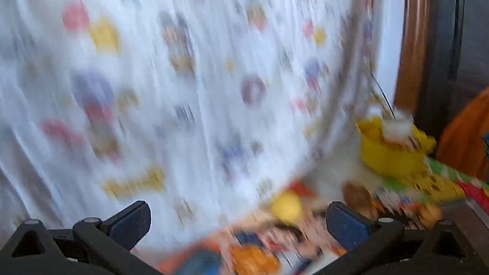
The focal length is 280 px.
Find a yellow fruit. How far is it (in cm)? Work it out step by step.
Pixel: (286, 204)
Opposite edges: (277, 218), (299, 196)
Span in the image = sqrt((299 - 277)^2 + (218 - 196)^2) = 31 px
Actual span: about 5.5 cm
Distance = focal length * actual span / span in the image = 280 * 5.5 / 31 = 49.7 cm
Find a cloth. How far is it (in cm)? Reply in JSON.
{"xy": [171, 44], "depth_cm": 25.1}
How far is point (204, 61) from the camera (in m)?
0.280
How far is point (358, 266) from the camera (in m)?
0.064
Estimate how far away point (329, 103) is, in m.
0.466
